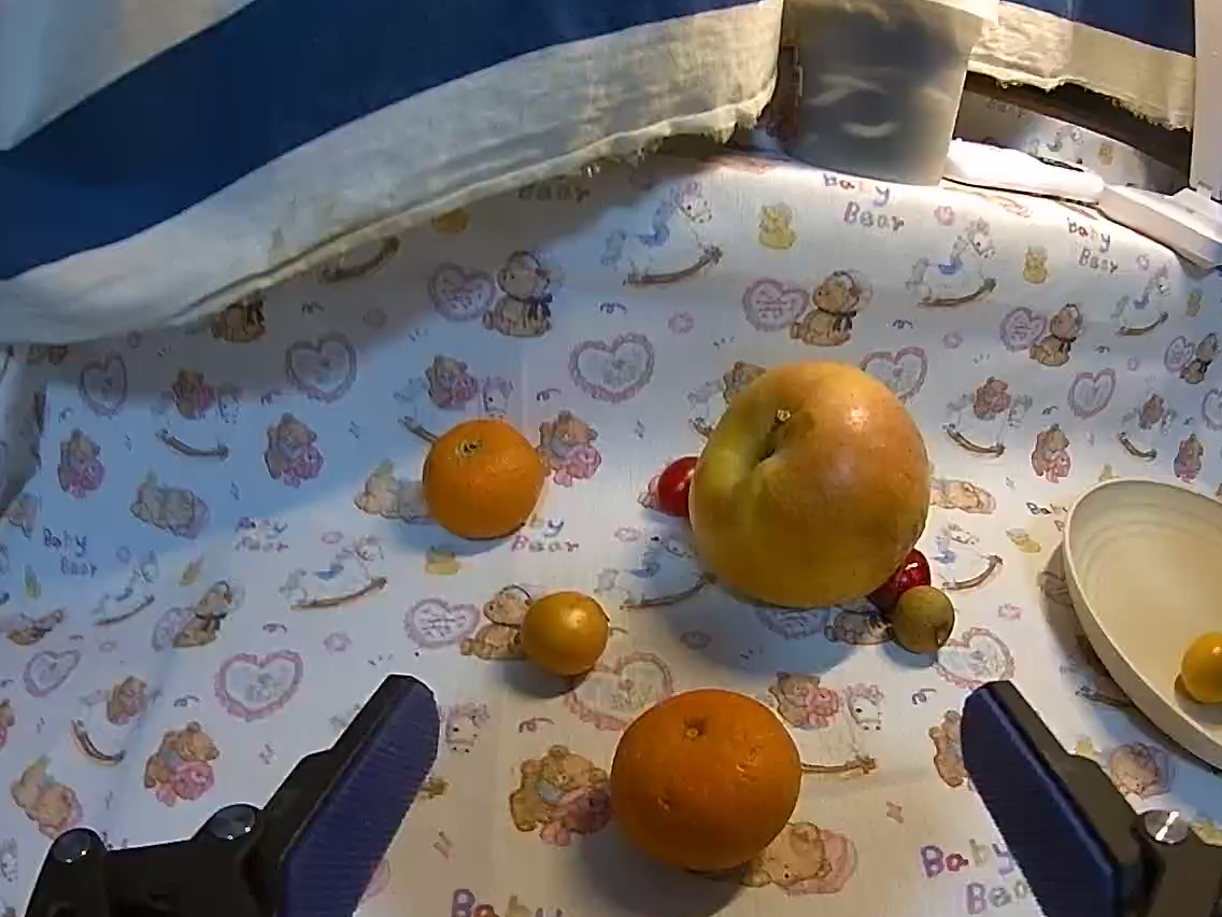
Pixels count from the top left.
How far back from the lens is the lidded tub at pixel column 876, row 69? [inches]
9.3in.

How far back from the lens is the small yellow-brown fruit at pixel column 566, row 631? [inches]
8.0in.

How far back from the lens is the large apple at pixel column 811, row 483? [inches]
7.8in.

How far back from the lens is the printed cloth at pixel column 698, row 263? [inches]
10.1in.

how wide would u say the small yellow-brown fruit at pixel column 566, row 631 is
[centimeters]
2.9cm.

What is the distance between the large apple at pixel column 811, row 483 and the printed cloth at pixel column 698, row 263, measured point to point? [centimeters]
11.4cm.

